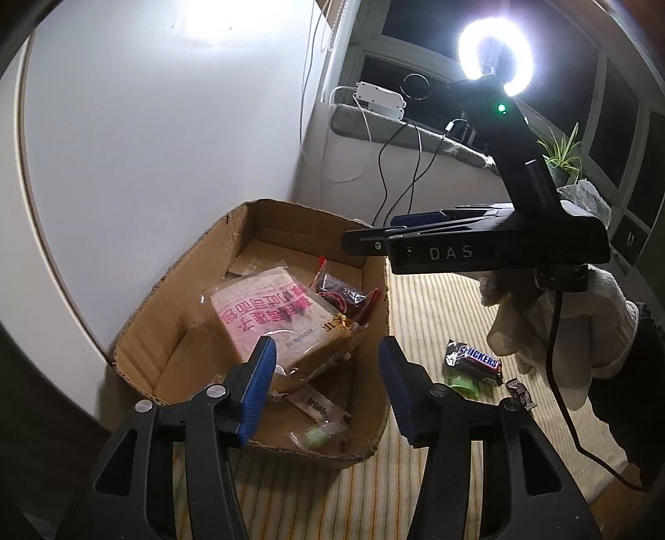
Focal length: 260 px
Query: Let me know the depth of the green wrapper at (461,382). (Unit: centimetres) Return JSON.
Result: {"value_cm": 22.2}
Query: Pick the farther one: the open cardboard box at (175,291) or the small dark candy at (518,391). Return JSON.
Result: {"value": "small dark candy"}
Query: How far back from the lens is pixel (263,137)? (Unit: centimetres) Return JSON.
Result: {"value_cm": 30.6}
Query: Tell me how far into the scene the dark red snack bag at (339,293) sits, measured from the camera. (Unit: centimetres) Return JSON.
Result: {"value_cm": 23.0}
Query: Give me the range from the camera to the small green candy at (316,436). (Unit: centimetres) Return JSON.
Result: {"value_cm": 15.0}
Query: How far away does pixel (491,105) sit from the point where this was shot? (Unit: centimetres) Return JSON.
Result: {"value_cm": 8.5}
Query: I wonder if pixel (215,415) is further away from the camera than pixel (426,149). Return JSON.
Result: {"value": false}
